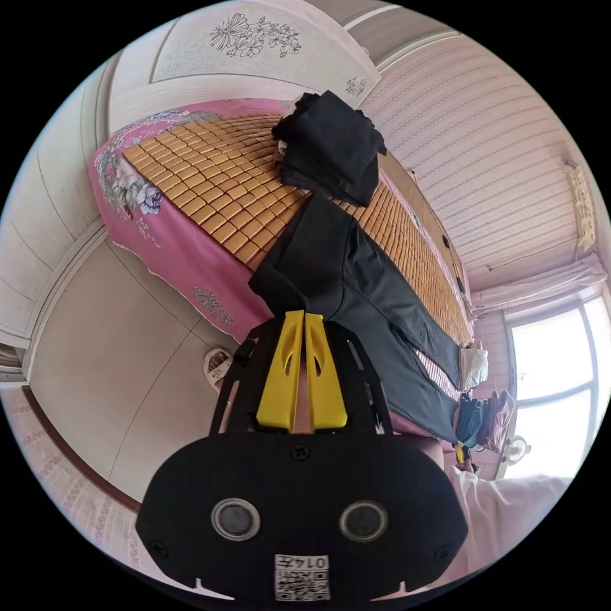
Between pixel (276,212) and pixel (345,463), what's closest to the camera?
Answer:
pixel (345,463)
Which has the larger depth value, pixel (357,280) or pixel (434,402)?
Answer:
pixel (434,402)
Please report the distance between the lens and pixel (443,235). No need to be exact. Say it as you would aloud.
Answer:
one hundred twenty-three centimetres
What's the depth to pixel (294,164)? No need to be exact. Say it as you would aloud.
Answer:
twenty-nine centimetres
